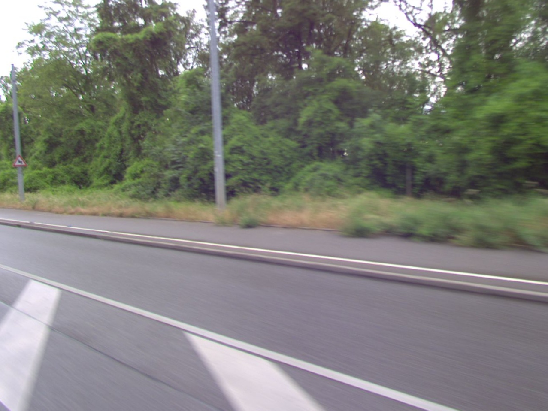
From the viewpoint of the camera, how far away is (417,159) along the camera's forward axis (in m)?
14.9

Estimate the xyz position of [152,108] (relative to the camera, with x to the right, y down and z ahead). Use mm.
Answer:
(-9508, -7412, 33130)

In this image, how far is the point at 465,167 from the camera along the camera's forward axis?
41.5 feet

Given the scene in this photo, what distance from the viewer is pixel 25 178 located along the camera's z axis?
32909 millimetres

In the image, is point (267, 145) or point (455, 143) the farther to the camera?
point (267, 145)

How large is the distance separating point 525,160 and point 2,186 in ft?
124

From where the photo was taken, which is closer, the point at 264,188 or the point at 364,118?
the point at 364,118

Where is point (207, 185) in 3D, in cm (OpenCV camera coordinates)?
(-270, -78, 1719)

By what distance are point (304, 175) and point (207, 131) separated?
173 inches

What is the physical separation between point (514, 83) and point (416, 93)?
5.70 meters

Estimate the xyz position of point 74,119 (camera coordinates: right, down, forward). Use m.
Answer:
(-17.52, -7.33, 37.09)

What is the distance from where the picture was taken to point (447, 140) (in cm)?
1283

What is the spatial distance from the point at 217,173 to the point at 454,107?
905cm

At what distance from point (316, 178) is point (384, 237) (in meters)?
5.98

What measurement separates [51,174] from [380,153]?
28.4 m

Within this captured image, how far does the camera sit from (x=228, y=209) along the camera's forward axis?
48.4 feet

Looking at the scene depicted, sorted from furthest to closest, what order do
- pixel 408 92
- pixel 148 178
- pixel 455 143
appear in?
pixel 148 178, pixel 408 92, pixel 455 143

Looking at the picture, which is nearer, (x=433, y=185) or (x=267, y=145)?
(x=433, y=185)

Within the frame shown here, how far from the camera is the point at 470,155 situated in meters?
12.2

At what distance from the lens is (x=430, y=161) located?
14979 mm

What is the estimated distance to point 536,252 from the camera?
747 centimetres

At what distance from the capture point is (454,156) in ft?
45.4

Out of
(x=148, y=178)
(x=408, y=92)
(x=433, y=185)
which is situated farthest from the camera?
(x=148, y=178)
